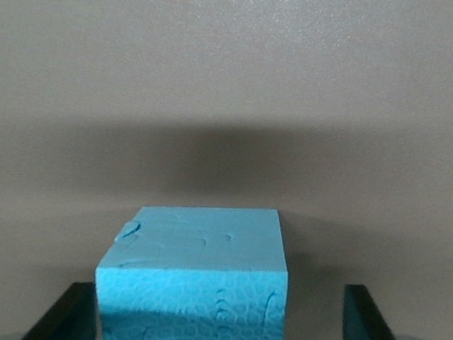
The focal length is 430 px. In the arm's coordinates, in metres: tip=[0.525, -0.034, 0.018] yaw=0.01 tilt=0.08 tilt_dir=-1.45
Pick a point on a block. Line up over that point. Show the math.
Block: at (194, 294)
Spot straight below the gripper: (220, 295)
Offset right in the picture ≈ -0.007 m
Offset up in the picture ≈ 0.017 m
Picture right, in the arm's axes = (cos(yaw), sin(yaw)) = (cos(0.01), sin(0.01)) = (1.000, 0.010)
Picture up, in the arm's axes = (-sin(yaw), cos(yaw)) = (-0.010, 1.000)
Move = offset right · picture right + offset up · picture up = -0.007 · (1.000, 0.010) + 0.017 · (-0.010, 1.000) = (-0.007, 0.017) m
Target = tip + move = (0.525, -0.034) + (-0.007, 0.017) = (0.518, -0.017) m
Distance to move = √((-0.007)² + 0.017²) = 0.018 m
Already lined up (within 0.02 m)? 0.018 < 0.02, so yes
